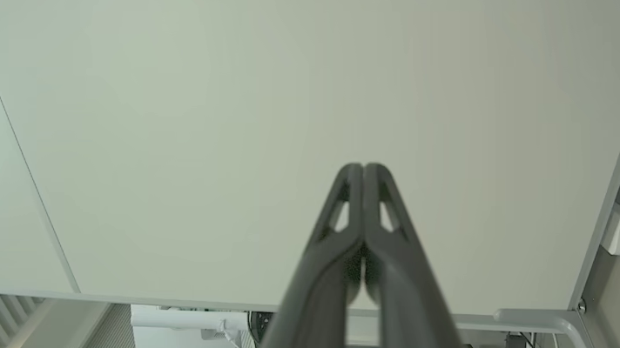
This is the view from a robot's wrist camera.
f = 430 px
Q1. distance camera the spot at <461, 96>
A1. 69.3 centimetres

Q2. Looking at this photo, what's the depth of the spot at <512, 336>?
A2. 137.7 centimetres

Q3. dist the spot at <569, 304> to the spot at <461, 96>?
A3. 59.0 centimetres

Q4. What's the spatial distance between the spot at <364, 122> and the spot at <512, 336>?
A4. 107.3 centimetres

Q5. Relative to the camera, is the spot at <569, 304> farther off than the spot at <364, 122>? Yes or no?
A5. Yes

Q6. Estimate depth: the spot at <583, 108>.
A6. 66.8 centimetres

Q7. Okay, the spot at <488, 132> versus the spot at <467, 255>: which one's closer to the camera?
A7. The spot at <488, 132>

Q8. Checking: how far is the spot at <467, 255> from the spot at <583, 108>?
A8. 37.8 centimetres

